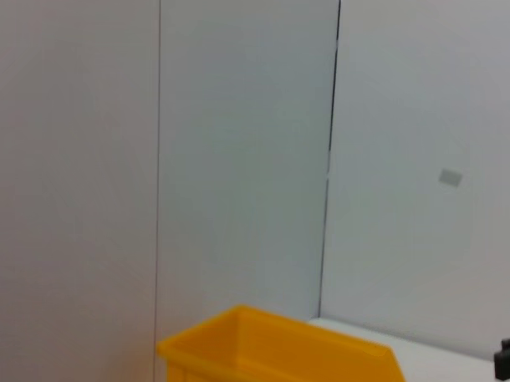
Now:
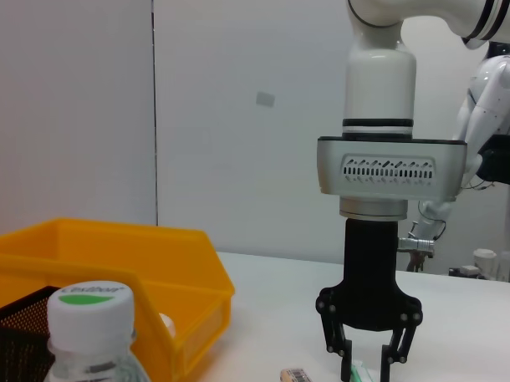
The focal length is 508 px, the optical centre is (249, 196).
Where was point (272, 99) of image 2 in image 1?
[458, 179]
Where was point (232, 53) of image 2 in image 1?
[414, 128]
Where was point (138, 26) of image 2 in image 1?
[318, 101]
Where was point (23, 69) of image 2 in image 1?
[218, 159]
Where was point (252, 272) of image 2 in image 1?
[426, 370]
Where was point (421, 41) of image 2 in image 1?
out of view
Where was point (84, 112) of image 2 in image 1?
[264, 191]
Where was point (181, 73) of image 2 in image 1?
[356, 145]
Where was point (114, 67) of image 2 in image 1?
[293, 144]
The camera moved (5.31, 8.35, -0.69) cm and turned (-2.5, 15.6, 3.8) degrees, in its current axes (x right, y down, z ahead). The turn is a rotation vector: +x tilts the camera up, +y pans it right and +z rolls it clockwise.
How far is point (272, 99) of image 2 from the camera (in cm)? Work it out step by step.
Match in image 1: (458, 179)
Lens distortion: small
Corrected for the turn = (458, 179) rotated by (2.5, -15.6, -3.8) degrees = (308, 150)
Disparity in y = 150 - 99 = 51 px
Pixels from centre = 150 - 196 = -46 px
Depth = (focal length × move down - pixels from centre × move ahead) / disparity = (508 × 8.35 - (-46) × (-0.69)) / 51 = (4241.8 - 31.74) / 51 = 4210.06 / 51 = 82.6 cm
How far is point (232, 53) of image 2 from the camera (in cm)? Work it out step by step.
Match in image 1: (414, 128)
Lens distortion: small
Corrected for the turn = (414, 128) rotated by (2.5, -15.6, -3.8) degrees = (266, 103)
Disparity in y = 103 - 53 = 50 px
Pixels from centre = 103 - 196 = -93 px
Depth = (focal length × move down - pixels from centre × move ahead) / disparity = (508 × 8.35 - (-93) × (-0.69)) / 50 = (4241.8 - 64.17) / 50 = 4177.63 / 50 = 83.6 cm
